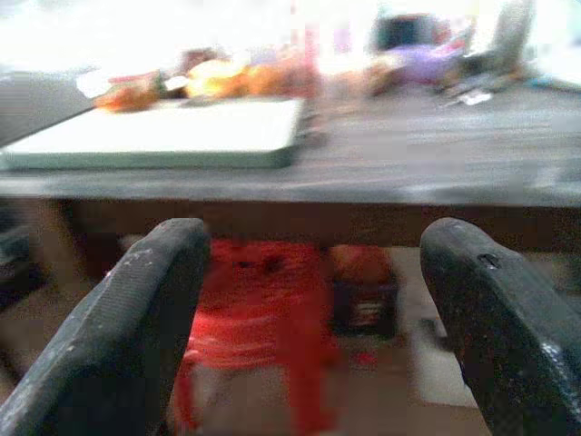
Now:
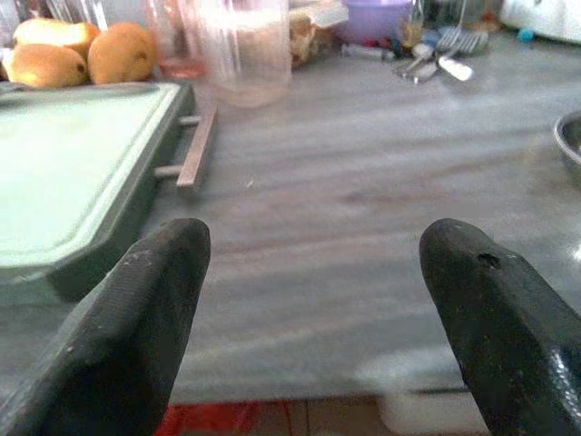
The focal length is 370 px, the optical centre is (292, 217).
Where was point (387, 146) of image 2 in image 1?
[426, 130]
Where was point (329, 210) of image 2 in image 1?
[391, 150]
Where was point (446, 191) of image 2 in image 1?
[455, 146]
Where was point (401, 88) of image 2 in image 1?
[440, 107]
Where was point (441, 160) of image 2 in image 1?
[456, 136]
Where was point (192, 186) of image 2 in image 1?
[321, 137]
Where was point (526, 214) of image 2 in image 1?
[495, 155]
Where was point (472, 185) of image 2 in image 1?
[471, 145]
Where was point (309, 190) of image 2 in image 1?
[380, 144]
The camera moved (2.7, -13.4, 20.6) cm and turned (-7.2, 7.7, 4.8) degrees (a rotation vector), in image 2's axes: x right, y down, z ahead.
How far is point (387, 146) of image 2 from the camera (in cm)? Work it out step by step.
Same point in image 1: (426, 130)
Lens distortion: small
Without the rotation = (426, 130) rotated by (7.2, -7.7, -4.8) degrees = (367, 74)
Disparity in y = 74 - 146 = -72 px
Pixels from centre = 74 - 217 = -143 px
Depth = (focal length × move down - pixels from centre × move ahead) / disparity = (370 × (-13.4) - (-143) × 20.6) / (-72) = (-4958 - (-2945.8)) / (-72) = -2012.2 / (-72) = 27.9 cm
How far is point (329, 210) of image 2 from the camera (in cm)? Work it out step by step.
Same point in image 1: (391, 150)
Lens distortion: small
Without the rotation = (391, 150) rotated by (7.2, -7.7, -4.8) degrees = (334, 97)
Disparity in y = 97 - 210 = -113 px
Pixels from centre = 97 - 217 = -120 px
Depth = (focal length × move down - pixels from centre × move ahead) / disparity = (370 × (-13.4) - (-120) × 20.6) / (-113) = (-4958 - (-2472)) / (-113) = -2486 / (-113) = 22.0 cm
